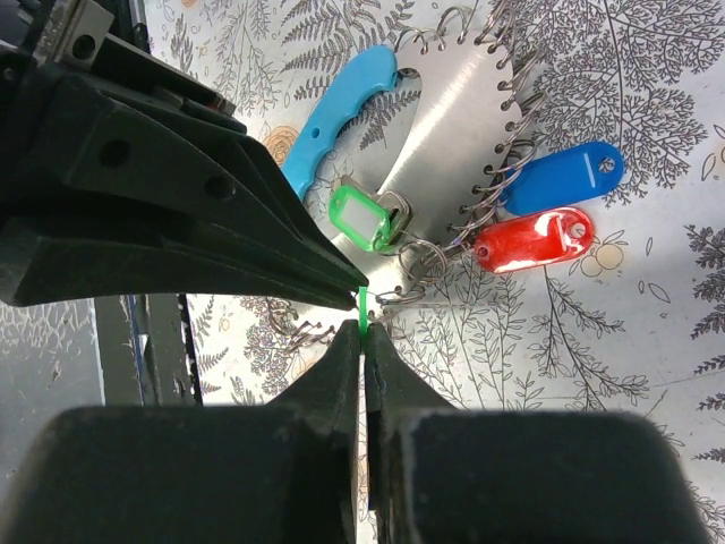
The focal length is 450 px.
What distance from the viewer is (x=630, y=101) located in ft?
0.57

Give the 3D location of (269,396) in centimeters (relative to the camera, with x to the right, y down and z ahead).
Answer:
(-6.1, 7.4, 27.6)

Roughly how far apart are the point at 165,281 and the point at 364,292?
0.06 m

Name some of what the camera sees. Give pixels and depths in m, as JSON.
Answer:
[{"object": "curved silvery plate", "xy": [453, 125], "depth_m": 0.200}, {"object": "light-blue grip", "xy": [340, 108], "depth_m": 0.243}]

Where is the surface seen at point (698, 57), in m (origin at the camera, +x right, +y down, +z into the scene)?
(0.122, -0.081, 0.161)

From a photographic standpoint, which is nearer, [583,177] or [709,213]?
[709,213]

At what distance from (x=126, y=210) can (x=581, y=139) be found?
0.565 ft

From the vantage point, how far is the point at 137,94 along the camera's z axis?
0.384ft

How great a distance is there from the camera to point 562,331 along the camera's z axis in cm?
18.4

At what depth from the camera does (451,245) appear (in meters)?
0.19

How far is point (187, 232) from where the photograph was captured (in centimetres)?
14.4

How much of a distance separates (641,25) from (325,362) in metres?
0.18

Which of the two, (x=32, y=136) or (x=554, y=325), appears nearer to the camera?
(x=32, y=136)

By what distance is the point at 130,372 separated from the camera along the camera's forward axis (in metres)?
0.35

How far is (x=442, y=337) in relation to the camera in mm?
214

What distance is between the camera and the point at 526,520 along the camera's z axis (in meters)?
0.03

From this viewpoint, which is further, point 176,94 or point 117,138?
point 176,94

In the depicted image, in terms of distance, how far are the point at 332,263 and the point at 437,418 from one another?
0.450 feet
